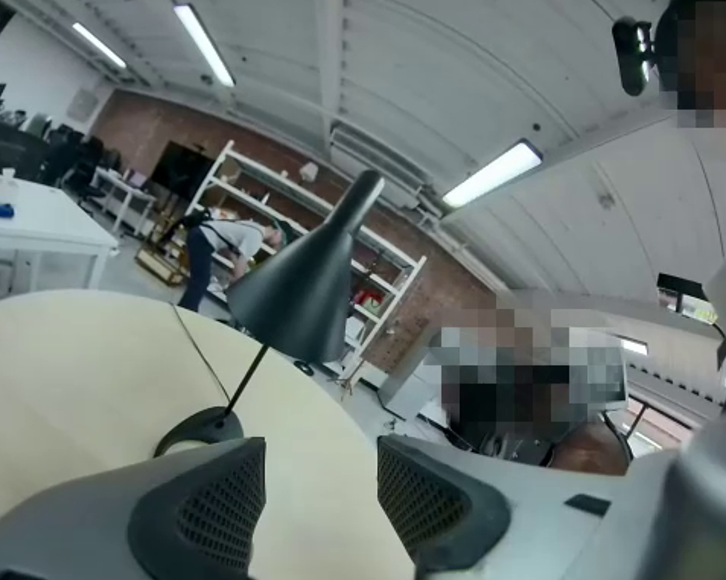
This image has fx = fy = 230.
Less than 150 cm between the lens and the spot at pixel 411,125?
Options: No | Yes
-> No
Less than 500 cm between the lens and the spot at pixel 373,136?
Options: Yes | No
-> Yes
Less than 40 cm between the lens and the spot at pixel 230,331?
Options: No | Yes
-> No
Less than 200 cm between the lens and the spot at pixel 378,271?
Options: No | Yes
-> No
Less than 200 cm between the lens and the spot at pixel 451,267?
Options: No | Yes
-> No
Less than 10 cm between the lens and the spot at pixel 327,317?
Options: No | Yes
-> No
